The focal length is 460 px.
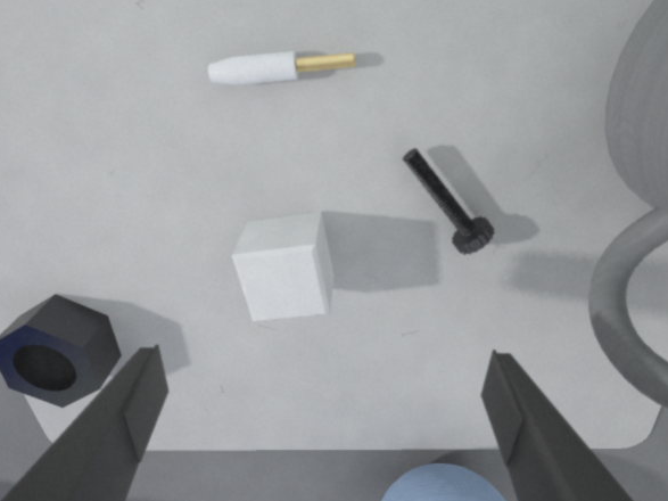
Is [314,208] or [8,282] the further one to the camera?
[8,282]

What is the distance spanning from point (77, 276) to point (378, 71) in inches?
5.54

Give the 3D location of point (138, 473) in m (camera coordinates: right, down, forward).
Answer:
(-0.106, 0.121, 0.251)

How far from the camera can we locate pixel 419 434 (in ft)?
0.73

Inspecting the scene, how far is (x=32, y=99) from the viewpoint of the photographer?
0.15 m

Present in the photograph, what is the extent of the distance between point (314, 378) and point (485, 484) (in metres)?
0.09

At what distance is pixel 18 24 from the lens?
14.3 cm

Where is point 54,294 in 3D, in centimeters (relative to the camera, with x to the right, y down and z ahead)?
(-11.5, 1.8, 19.2)

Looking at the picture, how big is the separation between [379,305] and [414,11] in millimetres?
105

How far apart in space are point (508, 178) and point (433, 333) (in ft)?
0.23

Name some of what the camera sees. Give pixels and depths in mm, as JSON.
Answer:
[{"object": "block", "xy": [285, 267], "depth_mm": 148}, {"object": "nut", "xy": [49, 367], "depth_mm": 200}, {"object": "plug", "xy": [273, 67], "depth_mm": 137}, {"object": "bolt", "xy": [468, 229], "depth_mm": 158}]

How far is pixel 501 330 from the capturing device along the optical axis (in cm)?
19.0

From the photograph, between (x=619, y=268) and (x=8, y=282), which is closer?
(x=619, y=268)

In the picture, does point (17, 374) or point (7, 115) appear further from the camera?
point (17, 374)

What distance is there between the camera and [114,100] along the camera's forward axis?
6.00 inches

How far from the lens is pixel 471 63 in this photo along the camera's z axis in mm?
141

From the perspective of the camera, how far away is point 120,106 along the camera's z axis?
0.502 ft

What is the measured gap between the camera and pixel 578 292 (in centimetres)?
17.9
